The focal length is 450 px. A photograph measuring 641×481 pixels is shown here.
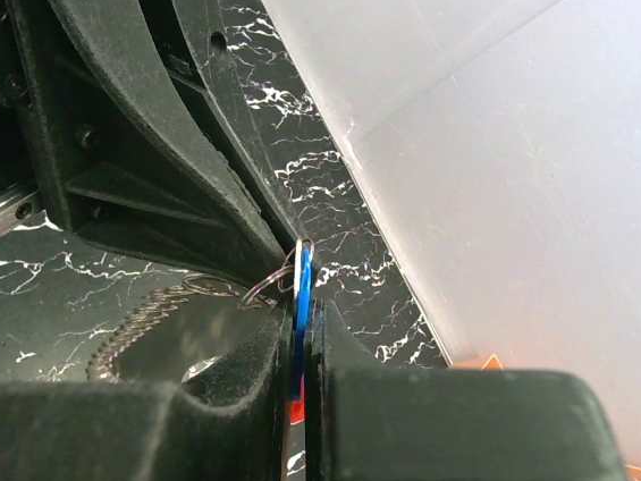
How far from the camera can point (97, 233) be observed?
154 mm

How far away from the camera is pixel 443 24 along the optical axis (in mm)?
682

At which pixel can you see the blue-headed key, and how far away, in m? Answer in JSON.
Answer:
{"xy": [303, 283], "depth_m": 0.129}

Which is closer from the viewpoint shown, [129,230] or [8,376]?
[129,230]

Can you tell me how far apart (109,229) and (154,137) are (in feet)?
0.176

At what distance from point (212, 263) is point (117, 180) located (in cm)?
4.0

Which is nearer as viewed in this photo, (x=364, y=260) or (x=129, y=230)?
(x=129, y=230)

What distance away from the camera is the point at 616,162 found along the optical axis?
580 millimetres

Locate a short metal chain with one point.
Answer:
(134, 325)

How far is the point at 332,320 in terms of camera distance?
0.390 ft

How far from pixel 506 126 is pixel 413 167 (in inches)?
6.60

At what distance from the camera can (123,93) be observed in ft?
0.358

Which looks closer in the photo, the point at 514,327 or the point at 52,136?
the point at 52,136

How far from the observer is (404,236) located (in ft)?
2.687

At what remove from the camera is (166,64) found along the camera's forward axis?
12.8 centimetres

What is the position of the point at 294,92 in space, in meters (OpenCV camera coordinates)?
(-0.047, -0.266, 0.813)

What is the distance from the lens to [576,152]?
0.608 m

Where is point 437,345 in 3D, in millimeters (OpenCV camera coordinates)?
(211, 189, 795)
